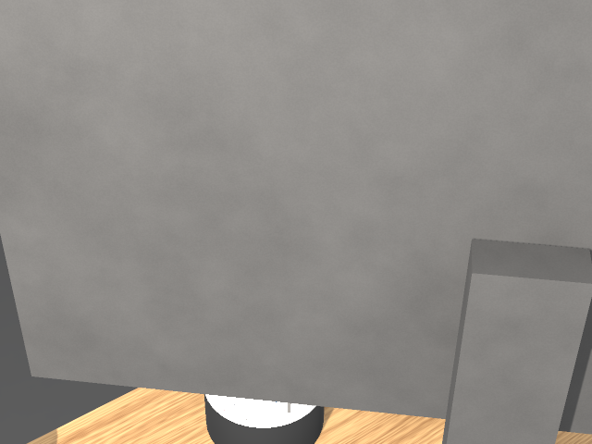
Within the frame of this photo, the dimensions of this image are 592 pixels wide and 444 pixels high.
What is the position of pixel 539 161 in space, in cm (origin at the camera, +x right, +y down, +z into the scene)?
(10.9, -2.7, 45.3)

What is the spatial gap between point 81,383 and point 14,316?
0.206m

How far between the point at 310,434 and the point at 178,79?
0.356 metres

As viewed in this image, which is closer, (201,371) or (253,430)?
(201,371)

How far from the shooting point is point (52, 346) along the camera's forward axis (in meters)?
0.569

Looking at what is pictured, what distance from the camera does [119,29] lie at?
1.444ft

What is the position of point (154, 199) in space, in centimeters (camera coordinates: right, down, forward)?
(-6.9, -1.1, 49.5)

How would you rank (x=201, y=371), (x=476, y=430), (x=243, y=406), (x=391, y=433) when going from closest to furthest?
1. (x=476, y=430)
2. (x=201, y=371)
3. (x=243, y=406)
4. (x=391, y=433)

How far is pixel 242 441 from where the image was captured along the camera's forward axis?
713 millimetres

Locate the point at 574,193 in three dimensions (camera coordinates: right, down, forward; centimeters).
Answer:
(12.7, -1.3, 46.1)

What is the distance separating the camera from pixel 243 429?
705 mm

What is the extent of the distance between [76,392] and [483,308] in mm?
1213

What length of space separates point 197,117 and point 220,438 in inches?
13.11

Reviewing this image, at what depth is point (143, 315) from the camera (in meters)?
0.545

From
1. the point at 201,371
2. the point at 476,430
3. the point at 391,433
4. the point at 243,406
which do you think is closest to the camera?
the point at 476,430

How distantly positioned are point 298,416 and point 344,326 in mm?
193

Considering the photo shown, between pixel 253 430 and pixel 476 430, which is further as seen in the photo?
pixel 253 430

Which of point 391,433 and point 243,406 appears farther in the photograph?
point 391,433

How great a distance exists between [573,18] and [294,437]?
0.402 meters

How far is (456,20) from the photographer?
417 millimetres

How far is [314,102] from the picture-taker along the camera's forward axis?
0.450 metres

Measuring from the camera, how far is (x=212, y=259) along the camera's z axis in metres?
0.514

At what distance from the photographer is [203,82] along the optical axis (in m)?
0.451
